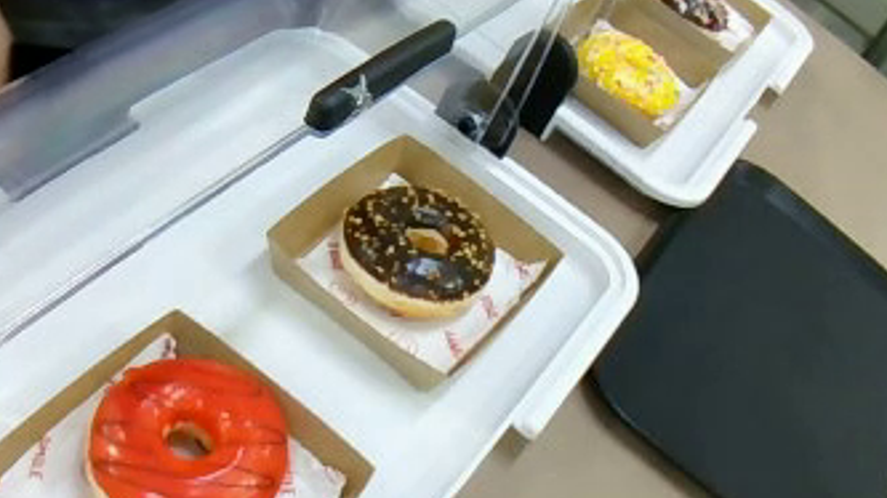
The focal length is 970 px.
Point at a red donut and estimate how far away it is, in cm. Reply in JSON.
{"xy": [190, 435], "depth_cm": 44.4}
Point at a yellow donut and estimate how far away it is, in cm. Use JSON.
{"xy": [616, 62], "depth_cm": 73.8}
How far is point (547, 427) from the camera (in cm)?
55.4
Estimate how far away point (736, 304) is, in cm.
67.0
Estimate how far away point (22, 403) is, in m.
0.45
